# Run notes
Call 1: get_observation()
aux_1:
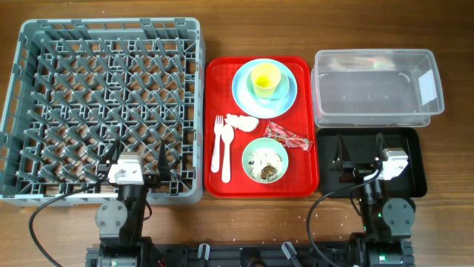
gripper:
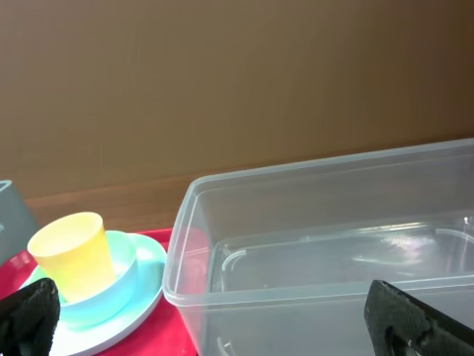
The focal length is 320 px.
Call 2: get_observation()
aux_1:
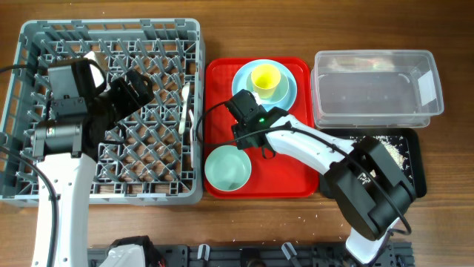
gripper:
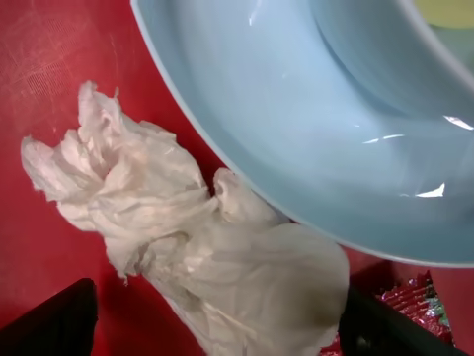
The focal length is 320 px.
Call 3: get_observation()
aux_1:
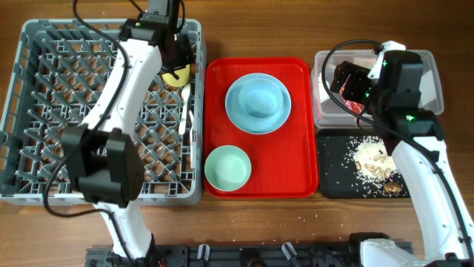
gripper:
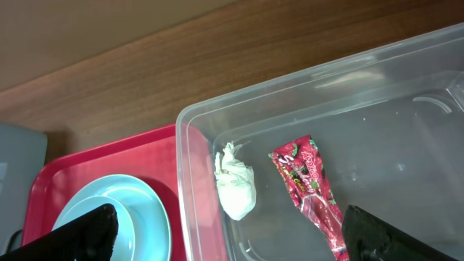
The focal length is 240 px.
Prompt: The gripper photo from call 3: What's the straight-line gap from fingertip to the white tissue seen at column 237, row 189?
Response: 17.1 centimetres

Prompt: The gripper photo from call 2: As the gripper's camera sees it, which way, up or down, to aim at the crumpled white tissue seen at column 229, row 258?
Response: up

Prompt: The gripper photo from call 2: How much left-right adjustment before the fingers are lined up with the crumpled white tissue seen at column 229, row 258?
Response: 0.4 centimetres right

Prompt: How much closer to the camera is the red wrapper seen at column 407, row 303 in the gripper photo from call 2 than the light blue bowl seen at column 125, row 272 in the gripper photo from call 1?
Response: 21.3 centimetres

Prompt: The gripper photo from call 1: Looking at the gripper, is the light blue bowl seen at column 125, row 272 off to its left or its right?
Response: left

